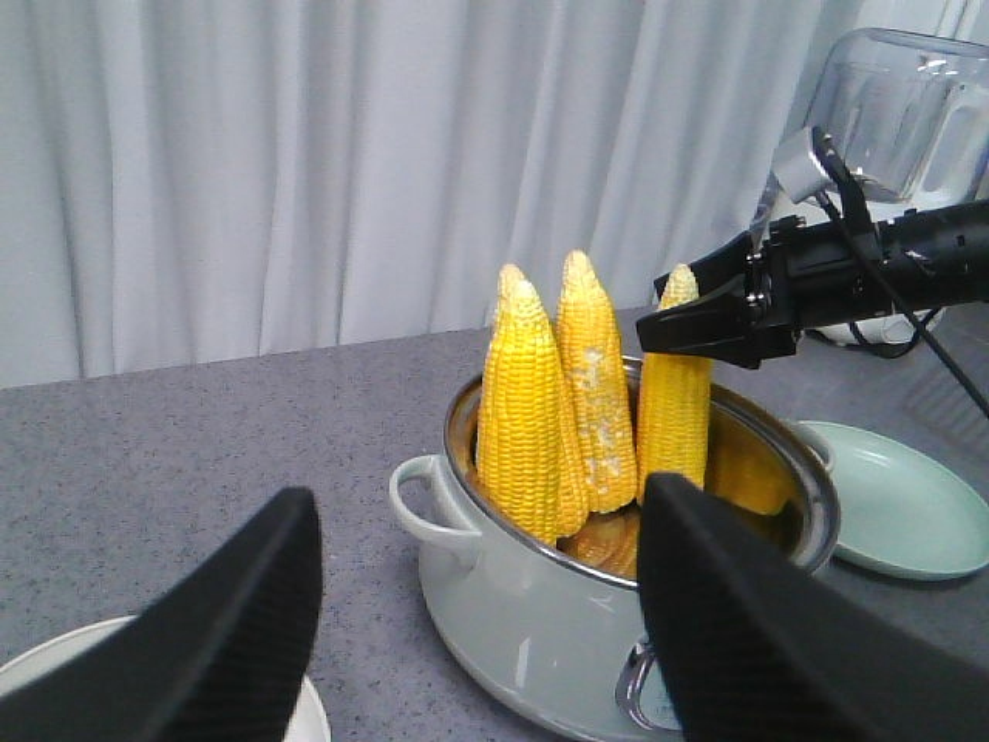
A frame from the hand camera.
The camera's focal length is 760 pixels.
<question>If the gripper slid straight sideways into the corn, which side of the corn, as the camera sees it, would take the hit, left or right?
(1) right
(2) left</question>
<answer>2</answer>
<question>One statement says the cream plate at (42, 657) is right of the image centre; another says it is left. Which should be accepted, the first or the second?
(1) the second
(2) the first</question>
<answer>1</answer>
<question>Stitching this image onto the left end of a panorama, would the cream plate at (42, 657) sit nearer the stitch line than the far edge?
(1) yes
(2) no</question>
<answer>2</answer>
